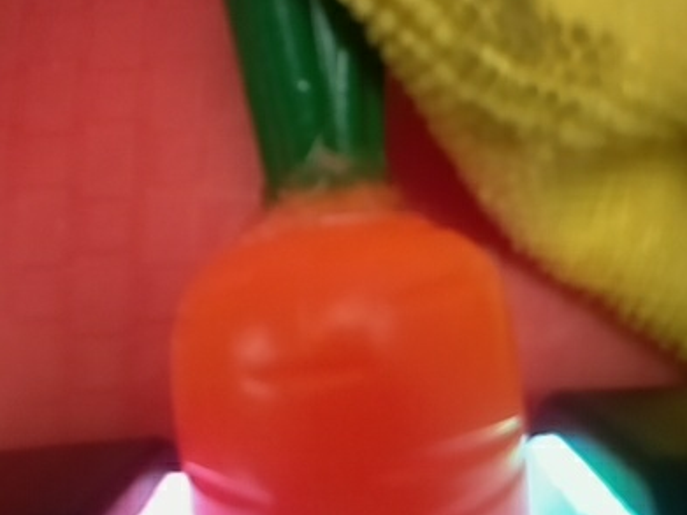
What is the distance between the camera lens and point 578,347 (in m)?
0.071

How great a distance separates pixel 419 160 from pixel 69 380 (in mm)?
50

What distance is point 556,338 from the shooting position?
0.232ft

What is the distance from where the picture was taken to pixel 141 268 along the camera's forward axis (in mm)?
71

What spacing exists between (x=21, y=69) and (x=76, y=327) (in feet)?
0.110

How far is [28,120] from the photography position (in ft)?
0.236

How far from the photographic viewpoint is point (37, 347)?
7.1 centimetres

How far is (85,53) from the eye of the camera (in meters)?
0.072

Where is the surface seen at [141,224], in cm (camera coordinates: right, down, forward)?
(-2.5, -0.4, 7.1)

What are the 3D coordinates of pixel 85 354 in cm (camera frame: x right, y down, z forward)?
(-3.2, 1.2, 7.1)

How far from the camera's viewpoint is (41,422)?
0.233ft

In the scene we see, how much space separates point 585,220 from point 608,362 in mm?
19

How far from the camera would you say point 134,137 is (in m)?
0.072

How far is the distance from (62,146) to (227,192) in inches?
0.85

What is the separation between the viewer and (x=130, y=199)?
71mm

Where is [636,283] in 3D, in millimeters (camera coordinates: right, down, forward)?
(35, 3, 67)

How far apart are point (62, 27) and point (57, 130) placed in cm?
1.3
